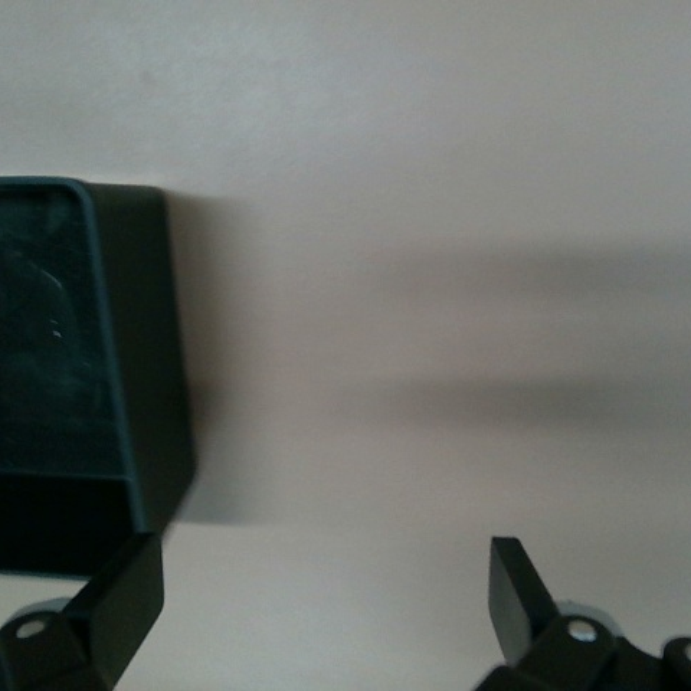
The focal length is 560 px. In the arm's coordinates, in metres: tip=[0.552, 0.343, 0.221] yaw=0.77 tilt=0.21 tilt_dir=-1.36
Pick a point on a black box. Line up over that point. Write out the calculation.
Black box: at (51, 449)
Going straight down, the gripper lands at: (387, 338)
Gap right in the image ≈ -0.261 m
Gap up in the image ≈ -0.092 m
Image right, in the arm's axes = (cos(yaw), sin(yaw)) = (cos(0.77), sin(0.77)) = (0.718, 0.696)
Image up, in the arm's axes = (-sin(yaw), cos(yaw)) = (-0.696, 0.718)
Move = gap right · image right + gap up · image up = -0.261 · (0.718, 0.696) + (-0.092) · (-0.696, 0.718) = (-0.123, -0.248) m
Goal = tip + move = (0.552, 0.343) + (-0.123, -0.248) = (0.429, 0.095) m
Distance to move = √((-0.123)² + (-0.248)²) = 0.277 m
Lined up to begin with (within 0.02 m)? 0.277 ≥ 0.02, so no
